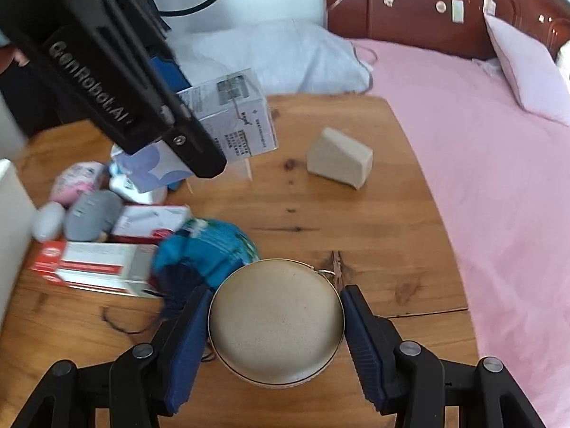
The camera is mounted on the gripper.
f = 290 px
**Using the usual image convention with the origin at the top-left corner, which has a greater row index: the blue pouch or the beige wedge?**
The blue pouch.

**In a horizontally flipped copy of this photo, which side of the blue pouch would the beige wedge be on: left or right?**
Left.

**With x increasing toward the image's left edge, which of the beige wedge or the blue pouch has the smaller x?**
The beige wedge.

